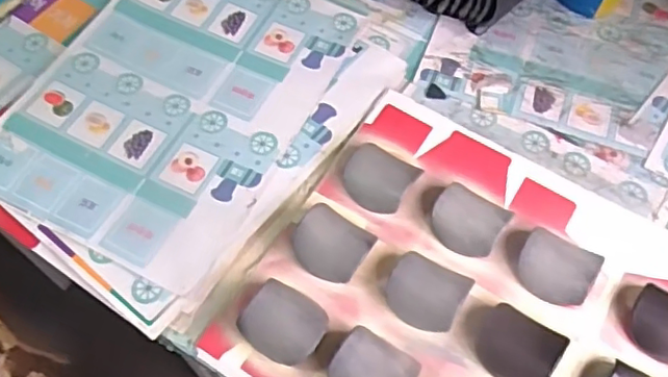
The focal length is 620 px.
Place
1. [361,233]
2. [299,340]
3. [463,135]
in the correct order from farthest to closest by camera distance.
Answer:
[463,135]
[361,233]
[299,340]

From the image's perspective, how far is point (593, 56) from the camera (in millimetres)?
1029

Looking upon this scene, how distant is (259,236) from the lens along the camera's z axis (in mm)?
835

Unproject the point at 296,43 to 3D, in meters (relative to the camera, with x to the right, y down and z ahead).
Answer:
(-0.062, -0.238, 1.024)

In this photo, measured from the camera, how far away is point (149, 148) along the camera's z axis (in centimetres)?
91.4

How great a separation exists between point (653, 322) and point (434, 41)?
53.9 cm

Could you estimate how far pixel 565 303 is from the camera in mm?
768

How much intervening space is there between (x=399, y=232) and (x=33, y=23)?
28.84 inches

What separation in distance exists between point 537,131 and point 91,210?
2.152 ft

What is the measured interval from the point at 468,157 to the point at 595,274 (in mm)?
239

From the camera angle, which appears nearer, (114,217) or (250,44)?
(114,217)

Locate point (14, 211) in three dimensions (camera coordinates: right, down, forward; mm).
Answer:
(-440, 32, 859)

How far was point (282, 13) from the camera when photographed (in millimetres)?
1058

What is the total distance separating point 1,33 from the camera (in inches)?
41.32

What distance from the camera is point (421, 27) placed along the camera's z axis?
1.052 metres

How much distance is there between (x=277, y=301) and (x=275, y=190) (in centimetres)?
19.5

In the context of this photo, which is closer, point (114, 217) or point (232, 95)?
point (114, 217)

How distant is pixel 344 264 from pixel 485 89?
1.275 ft

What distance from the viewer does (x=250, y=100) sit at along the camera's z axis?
960 mm

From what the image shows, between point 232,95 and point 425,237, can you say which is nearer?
point 425,237

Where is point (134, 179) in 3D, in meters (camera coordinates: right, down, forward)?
(-0.283, -0.013, 0.889)

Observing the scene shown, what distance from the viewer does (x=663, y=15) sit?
1090 mm

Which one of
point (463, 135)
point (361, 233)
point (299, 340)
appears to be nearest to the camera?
point (299, 340)
